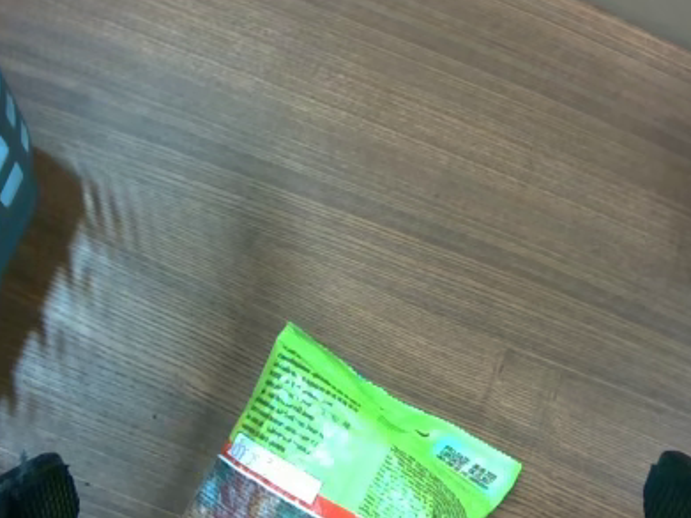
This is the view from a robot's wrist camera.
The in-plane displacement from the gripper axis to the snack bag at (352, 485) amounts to 0.2 inches to the left and 5.2 inches down.
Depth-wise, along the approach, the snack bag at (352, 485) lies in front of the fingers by 5.1 inches.
